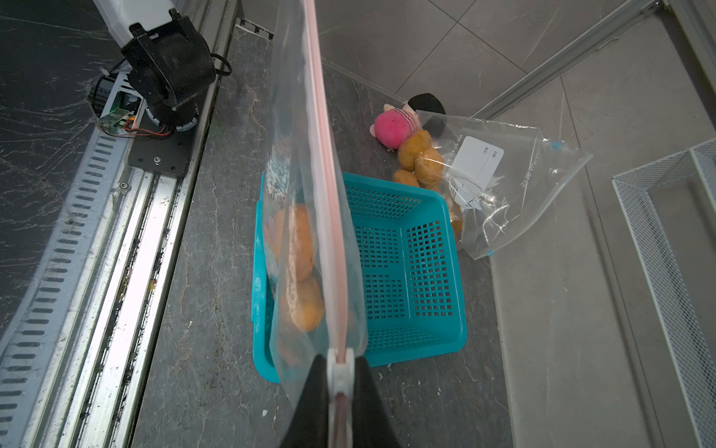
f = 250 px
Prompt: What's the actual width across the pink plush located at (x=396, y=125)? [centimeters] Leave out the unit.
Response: 9.6

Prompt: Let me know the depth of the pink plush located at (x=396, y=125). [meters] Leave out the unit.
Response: 0.545

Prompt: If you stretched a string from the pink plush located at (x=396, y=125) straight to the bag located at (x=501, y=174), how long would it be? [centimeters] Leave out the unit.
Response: 22.7

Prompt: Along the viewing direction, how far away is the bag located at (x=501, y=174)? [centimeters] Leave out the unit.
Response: 46.4

